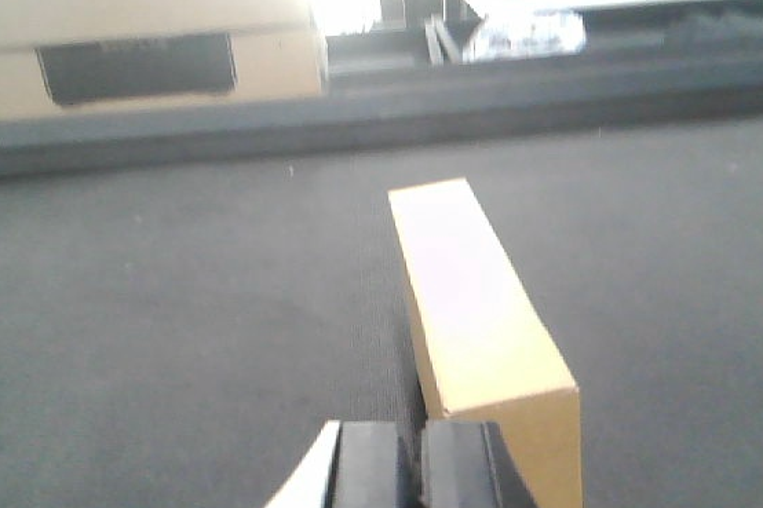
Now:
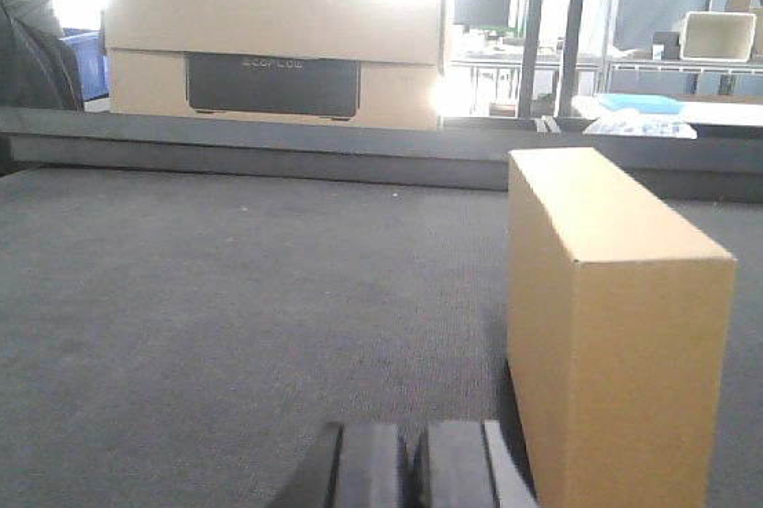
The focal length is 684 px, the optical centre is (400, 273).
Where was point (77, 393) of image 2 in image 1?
[11, 502]
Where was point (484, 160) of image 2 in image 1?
[374, 120]
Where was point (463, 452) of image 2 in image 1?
on the gripper
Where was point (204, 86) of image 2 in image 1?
[65, 79]
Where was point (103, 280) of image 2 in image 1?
[8, 347]
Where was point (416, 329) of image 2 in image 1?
[330, 353]
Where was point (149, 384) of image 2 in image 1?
[80, 478]
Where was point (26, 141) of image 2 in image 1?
out of view
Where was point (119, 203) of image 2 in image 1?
[3, 232]
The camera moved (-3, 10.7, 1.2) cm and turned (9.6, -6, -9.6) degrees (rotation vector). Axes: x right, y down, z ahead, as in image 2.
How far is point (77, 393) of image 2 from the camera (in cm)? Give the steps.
Match in image 1: (11, 502)
Lens distortion: small
Without the rotation = (11, 502) rotated by (-9.6, 6, 9.6) degrees = (38, 555)
Disparity in y = 555 - 393 = 162 px
Pixels from centre = 555 - 273 = 282 px
Depth = (focal length * move down - pixels from centre * move ahead) / disparity = (684 * 10.7 - 282 * 1.2) / 162 = (7318.8 - 338.4) / 162 = 6980.4 / 162 = 43.1 cm
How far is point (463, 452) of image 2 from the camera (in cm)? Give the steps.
Match in image 1: it moves with the camera, so can't triangulate
Estimated depth: about 9.9 cm
